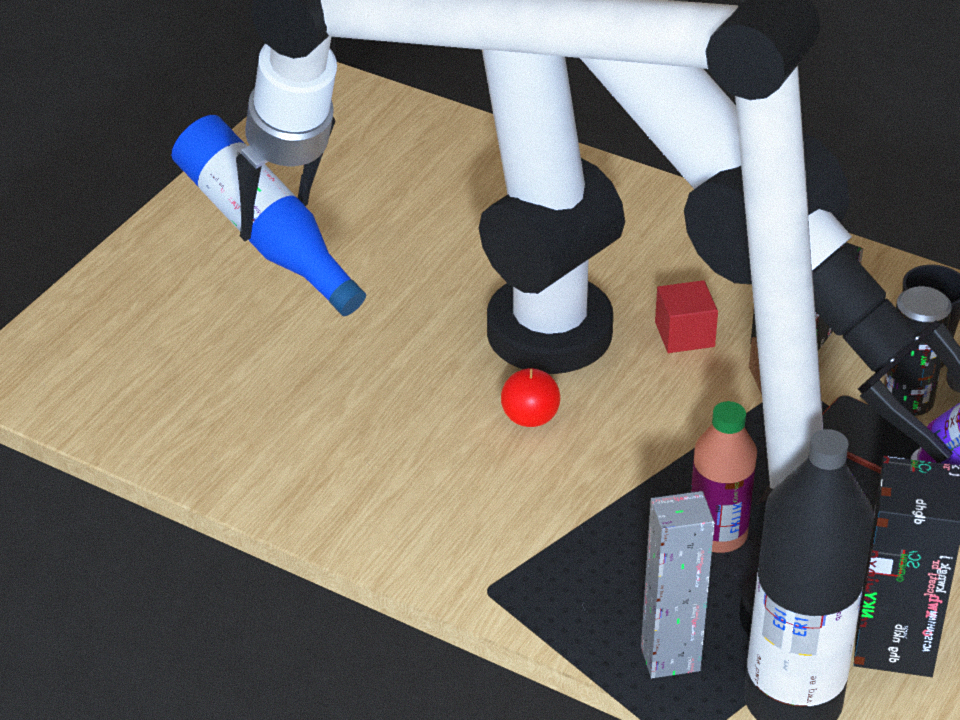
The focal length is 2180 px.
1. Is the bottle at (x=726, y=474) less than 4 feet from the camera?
No.
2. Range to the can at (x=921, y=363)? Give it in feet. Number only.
7.1
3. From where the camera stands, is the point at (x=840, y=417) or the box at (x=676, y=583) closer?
box at (x=676, y=583)
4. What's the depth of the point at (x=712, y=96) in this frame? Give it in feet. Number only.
6.4
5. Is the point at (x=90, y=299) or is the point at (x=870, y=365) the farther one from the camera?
point at (x=90, y=299)
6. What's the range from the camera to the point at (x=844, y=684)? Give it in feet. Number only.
6.2
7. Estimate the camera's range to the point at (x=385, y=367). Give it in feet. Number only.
7.4
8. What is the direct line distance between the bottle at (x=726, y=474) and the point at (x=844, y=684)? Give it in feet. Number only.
0.7
